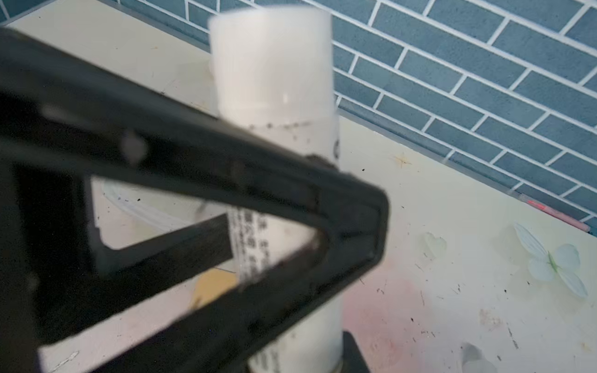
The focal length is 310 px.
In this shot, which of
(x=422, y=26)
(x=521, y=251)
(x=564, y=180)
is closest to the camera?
(x=422, y=26)

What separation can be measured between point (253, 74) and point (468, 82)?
497 millimetres

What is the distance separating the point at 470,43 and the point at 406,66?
0.289 ft

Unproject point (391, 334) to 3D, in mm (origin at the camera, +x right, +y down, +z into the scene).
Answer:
(105, 155, 364)

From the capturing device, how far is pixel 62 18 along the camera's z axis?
0.506 meters

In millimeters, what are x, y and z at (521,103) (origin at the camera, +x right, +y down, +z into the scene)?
(319, -113, 451)

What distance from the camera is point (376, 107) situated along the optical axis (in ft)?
1.804

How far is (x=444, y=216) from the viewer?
47.2 centimetres

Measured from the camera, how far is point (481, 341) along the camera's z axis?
38.6 centimetres

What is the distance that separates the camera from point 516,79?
0.431m

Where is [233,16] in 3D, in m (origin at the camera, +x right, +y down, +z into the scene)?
(-0.011, -0.026, 0.050)

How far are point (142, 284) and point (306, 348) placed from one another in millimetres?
44

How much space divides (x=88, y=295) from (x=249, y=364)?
0.042 m

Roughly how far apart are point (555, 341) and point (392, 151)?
30.8cm

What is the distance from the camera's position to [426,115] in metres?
0.524

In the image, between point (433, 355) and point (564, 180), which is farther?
point (564, 180)

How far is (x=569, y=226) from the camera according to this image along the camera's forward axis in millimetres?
523

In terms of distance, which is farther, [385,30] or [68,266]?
[385,30]

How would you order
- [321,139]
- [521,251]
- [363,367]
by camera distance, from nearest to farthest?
[321,139], [363,367], [521,251]

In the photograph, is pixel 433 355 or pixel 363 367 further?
pixel 433 355

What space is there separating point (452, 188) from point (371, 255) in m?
0.500

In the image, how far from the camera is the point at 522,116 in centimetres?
46.5

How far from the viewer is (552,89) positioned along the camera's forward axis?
0.422 metres
